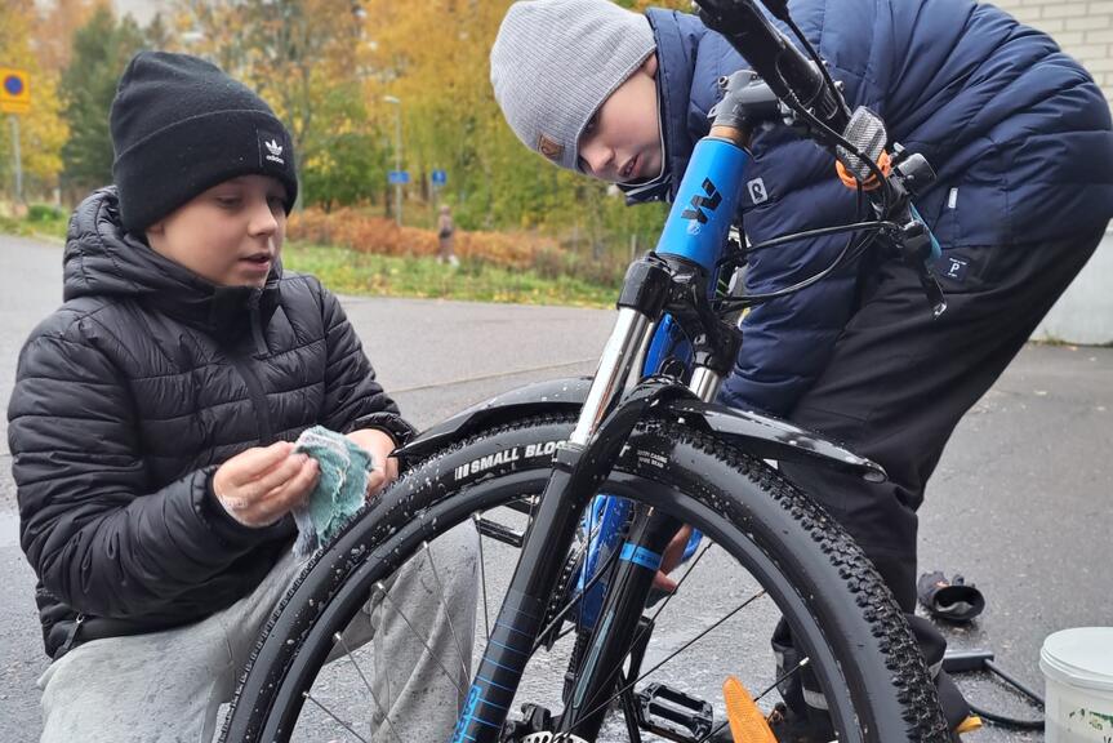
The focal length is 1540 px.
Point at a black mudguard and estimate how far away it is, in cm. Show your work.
Location: (684, 412)
Edge pixels: (413, 439), (881, 470)
Size in pixels = √((881 - 413)² + (470 - 439)²) = 469 px
Real size ≈ 45.3 cm
Depth = focal length × real size / size in pixels = 1540 × 45.3 / 469 = 148.7 cm
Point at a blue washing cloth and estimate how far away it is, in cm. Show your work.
Location: (330, 486)
Edge pixels: (310, 554), (342, 434)
Size in pixels = √((342 - 310)² + (554 - 434)²) = 124 px
Real size ≈ 13.2 cm
Depth = focal length × real size / size in pixels = 1540 × 13.2 / 124 = 163.9 cm
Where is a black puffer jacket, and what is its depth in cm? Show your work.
Location: (163, 428)
Edge pixels: (58, 653), (279, 270)
Size in pixels = √((279 - 58)² + (653 - 270)²) = 442 px
Real size ≈ 51.7 cm
Depth = focal length × real size / size in pixels = 1540 × 51.7 / 442 = 180.1 cm
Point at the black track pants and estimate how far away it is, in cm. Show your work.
Location: (922, 390)
Edge pixels: (853, 533), (992, 247)
Size in pixels = √((992 - 853)² + (533 - 247)²) = 318 px
Real size ≈ 38.2 cm
Depth = focal length × real size / size in pixels = 1540 × 38.2 / 318 = 185.0 cm
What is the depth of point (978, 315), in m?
1.852
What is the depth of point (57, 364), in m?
1.734
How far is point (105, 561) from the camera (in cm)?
166.1
